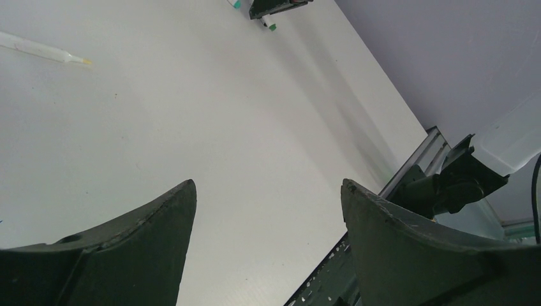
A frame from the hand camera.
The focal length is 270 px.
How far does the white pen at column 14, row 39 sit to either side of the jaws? 22.8 cm to the left
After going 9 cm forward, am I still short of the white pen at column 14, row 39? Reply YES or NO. YES
